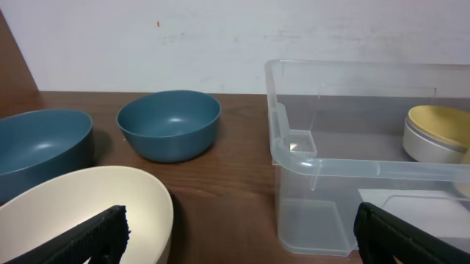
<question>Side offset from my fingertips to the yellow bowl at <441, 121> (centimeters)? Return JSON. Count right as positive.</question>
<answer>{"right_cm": 31.0}</answer>
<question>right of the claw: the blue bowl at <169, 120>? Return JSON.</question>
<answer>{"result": false}</answer>
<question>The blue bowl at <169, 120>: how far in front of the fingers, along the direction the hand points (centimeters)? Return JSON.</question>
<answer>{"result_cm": 36.4}</answer>
